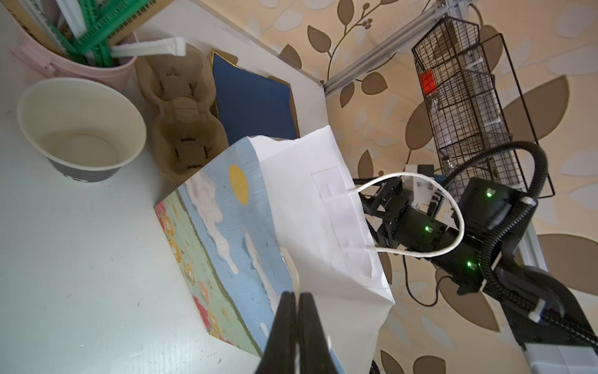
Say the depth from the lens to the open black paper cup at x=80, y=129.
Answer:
0.253 metres.
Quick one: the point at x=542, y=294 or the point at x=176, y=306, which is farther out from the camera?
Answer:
The point at x=176, y=306.
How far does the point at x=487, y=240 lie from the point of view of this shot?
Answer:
0.254 metres.
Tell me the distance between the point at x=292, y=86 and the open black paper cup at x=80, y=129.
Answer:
0.506 metres.
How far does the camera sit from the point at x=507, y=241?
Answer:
0.250 metres.
